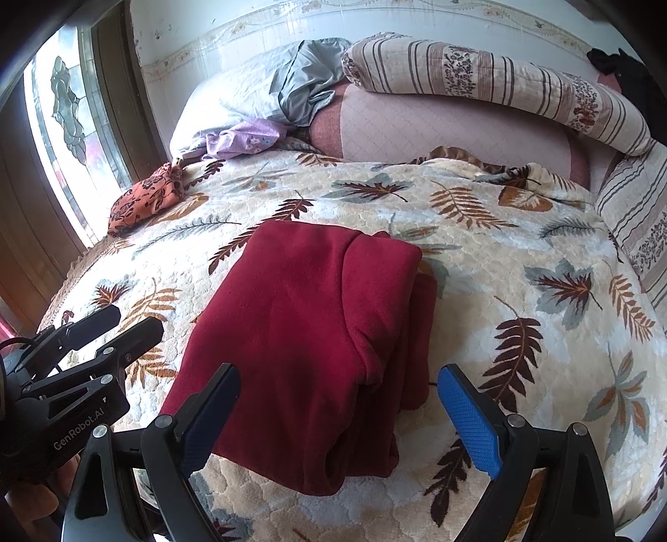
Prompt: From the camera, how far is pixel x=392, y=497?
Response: 14.6 cm.

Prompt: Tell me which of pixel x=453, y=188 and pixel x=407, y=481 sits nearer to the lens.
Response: Pixel x=407, y=481.

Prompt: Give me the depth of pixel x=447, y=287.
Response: 28.2 cm.

